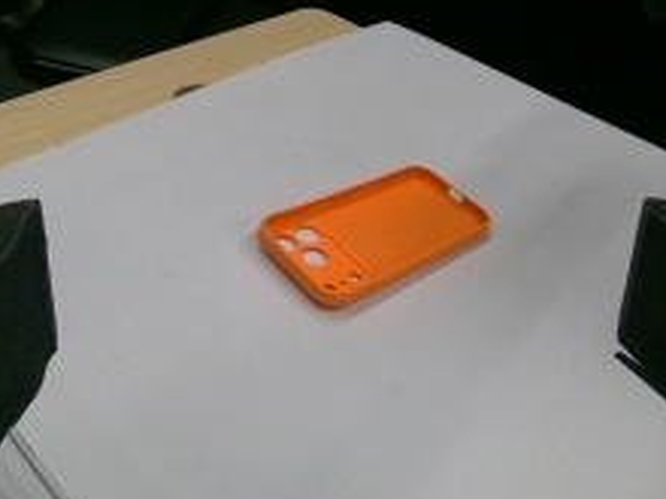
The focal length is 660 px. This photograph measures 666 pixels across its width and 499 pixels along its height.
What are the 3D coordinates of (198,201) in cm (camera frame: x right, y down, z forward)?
(-8.7, -3.1, 41.5)

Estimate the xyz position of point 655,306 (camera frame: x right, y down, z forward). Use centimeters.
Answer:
(4.4, 0.8, 9.2)

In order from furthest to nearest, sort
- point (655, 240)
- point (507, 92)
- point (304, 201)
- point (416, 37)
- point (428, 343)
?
1. point (416, 37)
2. point (507, 92)
3. point (304, 201)
4. point (428, 343)
5. point (655, 240)

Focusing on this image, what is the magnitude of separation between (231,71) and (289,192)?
20.5cm

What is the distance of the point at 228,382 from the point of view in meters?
0.318

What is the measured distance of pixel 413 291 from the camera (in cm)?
39.3

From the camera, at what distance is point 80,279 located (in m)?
0.347

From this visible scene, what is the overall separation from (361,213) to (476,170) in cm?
12.1

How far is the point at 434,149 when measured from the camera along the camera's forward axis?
52.0cm

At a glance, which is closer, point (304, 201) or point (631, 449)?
point (631, 449)

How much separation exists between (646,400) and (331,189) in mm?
228

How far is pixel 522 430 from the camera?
1.091 feet

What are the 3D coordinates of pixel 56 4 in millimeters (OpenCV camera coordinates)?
(-455, -404, 1035)

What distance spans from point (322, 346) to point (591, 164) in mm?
320

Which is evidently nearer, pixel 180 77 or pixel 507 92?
pixel 180 77

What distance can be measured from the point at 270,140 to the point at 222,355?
203 millimetres

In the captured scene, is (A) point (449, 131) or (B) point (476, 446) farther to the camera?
(A) point (449, 131)

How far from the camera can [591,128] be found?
1.968ft

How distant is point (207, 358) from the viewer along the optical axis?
1.069ft

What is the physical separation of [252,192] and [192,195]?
40mm

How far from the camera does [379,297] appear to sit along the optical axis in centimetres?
38.3

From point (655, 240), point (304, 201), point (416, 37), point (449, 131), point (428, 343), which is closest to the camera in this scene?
point (655, 240)

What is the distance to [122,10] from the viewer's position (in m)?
1.051
